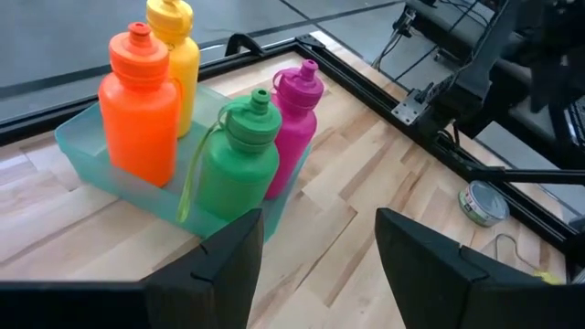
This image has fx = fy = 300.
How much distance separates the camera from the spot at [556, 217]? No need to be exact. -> about 62 cm
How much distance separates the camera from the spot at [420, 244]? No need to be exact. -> about 8 cm
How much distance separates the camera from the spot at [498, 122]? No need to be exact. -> about 91 cm
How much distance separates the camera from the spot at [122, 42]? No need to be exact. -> about 25 cm
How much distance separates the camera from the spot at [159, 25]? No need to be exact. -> about 31 cm
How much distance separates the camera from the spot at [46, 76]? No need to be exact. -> about 143 cm
